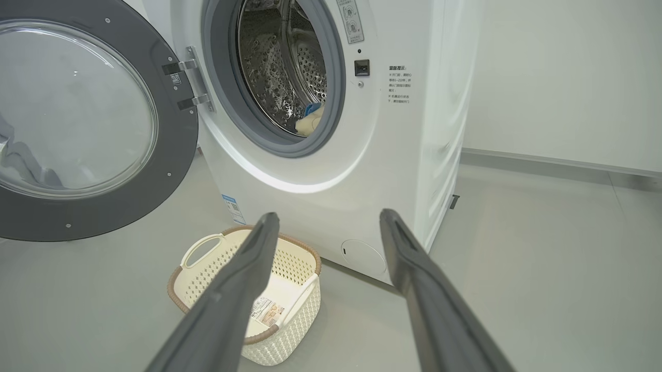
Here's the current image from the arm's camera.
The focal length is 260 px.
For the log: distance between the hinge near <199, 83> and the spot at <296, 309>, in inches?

about 19.7 inches

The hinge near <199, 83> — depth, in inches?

about 21.7 inches

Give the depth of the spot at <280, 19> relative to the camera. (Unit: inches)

about 26.3 inches

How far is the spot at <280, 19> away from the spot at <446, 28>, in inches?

about 20.1 inches

